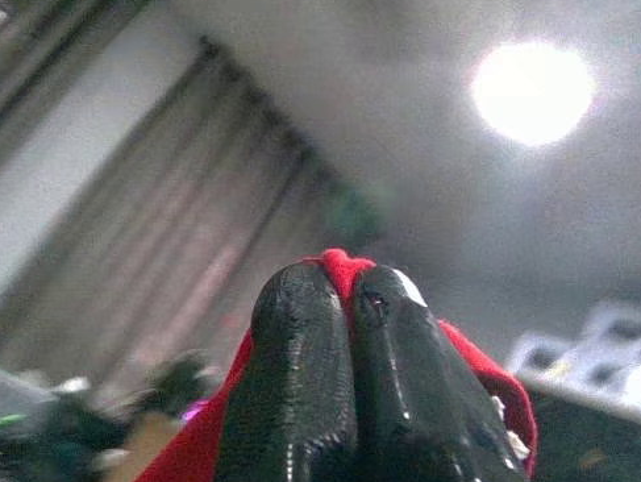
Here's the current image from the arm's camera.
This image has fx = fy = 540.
> How far do you reckon the spot at pixel (292, 345) is from the spot at pixel (290, 287) in centimetres? Leave out the unit.
1.5
> I'd like the distance from the camera to the spot at pixel (281, 335). Give it in centimetres. Leave out the unit.
6.8
> Please verify whether the lens is less than 11 cm from the spot at pixel (332, 356). Return a boolean.
True
